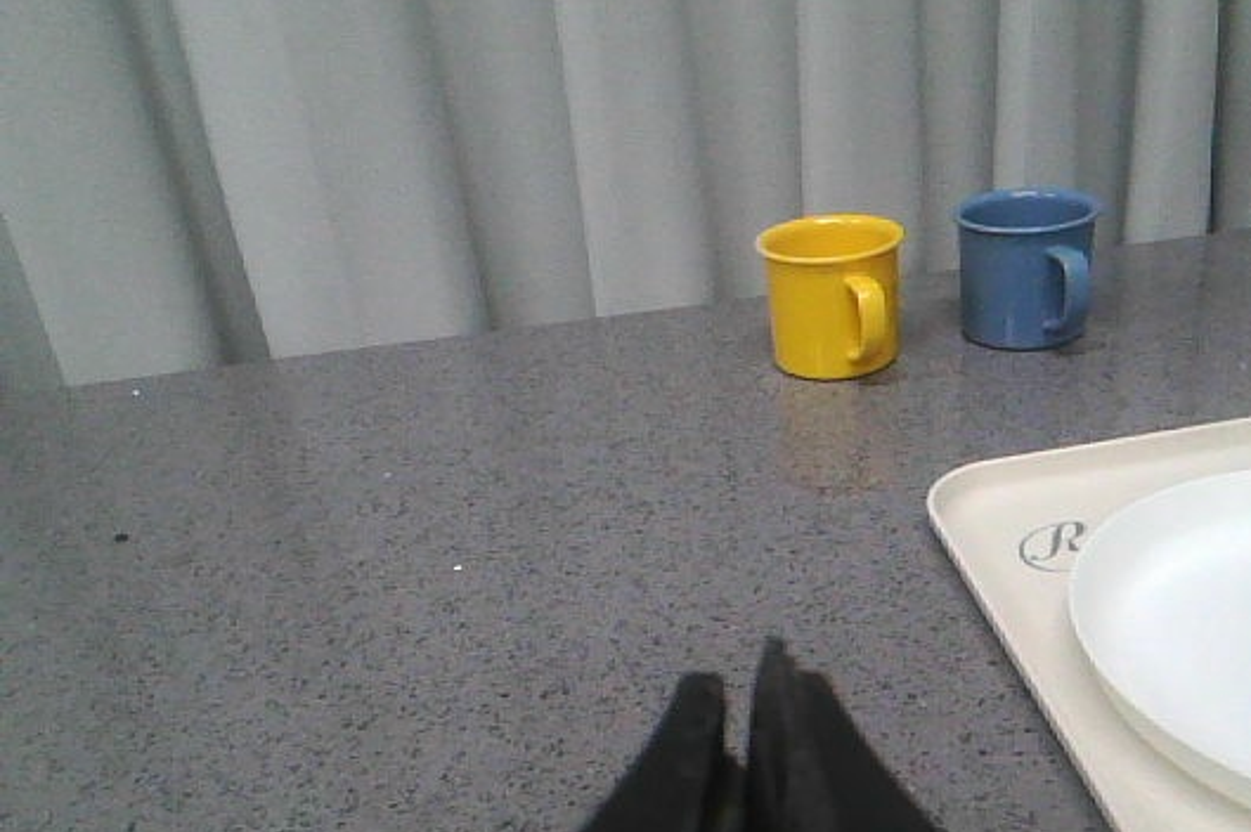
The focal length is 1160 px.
> What is the depth value of the yellow mug at pixel (x=833, y=265), in cm?
57.1 cm
> How far is the blue mug at pixel (x=1027, y=237) from the yellow mug at pixel (x=833, y=265), in cm?
10.1 cm
> Would you mind estimating how wide the blue mug at pixel (x=1027, y=237) is, in cm?
7.0 cm
